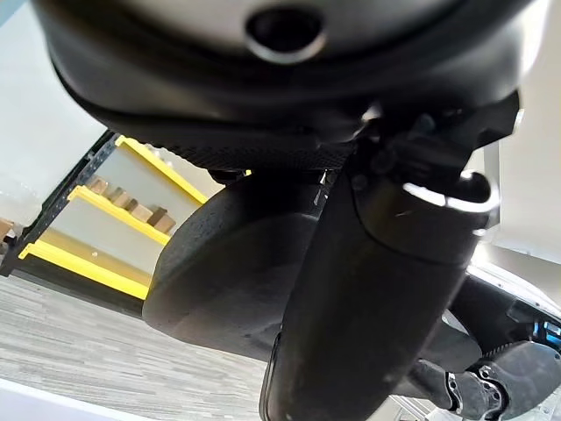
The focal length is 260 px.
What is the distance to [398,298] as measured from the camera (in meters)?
0.081

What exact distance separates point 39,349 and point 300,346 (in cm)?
133.0

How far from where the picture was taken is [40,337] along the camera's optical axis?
1.023 m

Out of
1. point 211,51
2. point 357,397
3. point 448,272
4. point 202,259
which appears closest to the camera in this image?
point 211,51

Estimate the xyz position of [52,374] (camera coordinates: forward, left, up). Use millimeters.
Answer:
(911, 819, -522)

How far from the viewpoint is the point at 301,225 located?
13.9cm

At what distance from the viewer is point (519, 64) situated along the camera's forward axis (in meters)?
0.058

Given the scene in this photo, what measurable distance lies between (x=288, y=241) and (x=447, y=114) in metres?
0.094

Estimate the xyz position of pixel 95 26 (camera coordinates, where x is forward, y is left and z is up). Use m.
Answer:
(0.052, 0.038, 0.038)

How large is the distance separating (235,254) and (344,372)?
3.18 inches

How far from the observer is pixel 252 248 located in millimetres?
147

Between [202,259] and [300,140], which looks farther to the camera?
[202,259]

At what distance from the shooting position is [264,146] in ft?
0.243

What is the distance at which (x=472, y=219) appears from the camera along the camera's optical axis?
0.231 feet

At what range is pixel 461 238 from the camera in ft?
0.238

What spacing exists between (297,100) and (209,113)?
0.071ft

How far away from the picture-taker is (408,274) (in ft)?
0.254

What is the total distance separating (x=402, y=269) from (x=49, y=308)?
165.1 cm

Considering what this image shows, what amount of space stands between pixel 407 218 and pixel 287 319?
5.8cm

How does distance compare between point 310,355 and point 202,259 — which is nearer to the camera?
point 310,355

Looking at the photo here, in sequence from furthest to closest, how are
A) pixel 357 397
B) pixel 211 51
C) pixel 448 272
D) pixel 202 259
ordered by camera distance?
pixel 202 259, pixel 357 397, pixel 448 272, pixel 211 51

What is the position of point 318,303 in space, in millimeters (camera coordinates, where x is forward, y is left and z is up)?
(88, -9, -27)
